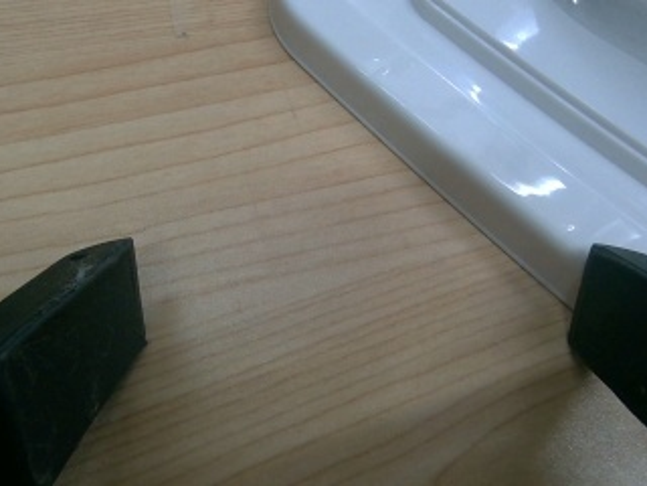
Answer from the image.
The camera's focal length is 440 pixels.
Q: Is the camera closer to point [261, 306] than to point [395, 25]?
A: yes
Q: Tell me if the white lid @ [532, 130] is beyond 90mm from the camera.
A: yes
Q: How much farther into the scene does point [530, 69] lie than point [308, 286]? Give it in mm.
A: 21
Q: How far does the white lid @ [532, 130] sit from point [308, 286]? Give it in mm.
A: 72
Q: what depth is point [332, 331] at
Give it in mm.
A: 97
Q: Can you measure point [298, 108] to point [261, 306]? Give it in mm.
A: 57
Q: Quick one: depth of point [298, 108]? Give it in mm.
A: 122
